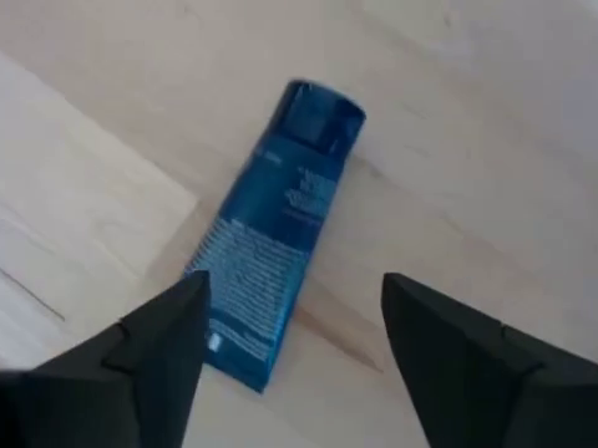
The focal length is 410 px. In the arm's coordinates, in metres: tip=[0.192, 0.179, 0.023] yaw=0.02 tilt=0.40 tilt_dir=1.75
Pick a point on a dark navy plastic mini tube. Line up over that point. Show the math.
Dark navy plastic mini tube: at (259, 240)
Going straight down, the gripper lands at: (299, 281)
Error right in the picture ≈ -0.013 m
Error up in the picture ≈ 0.013 m
Picture right, in the arm's axes = (cos(yaw), sin(yaw)) = (cos(0.02), sin(0.02)) = (1.000, 0.020)
Picture up, in the arm's axes = (-sin(yaw), cos(yaw)) = (-0.020, 1.000)
Move = error right × picture right + error up × picture up = -0.013 × (1.000, 0.020) + 0.013 × (-0.020, 1.000) = (-0.013, 0.013) m
Target = tip + move = (0.192, 0.179) + (-0.013, 0.013) = (0.179, 0.192) m
Distance to move = √((-0.013)² + 0.013²) = 0.018 m
Lined up before moving (within 0.02 m)? 0.018 < 0.02, so yes
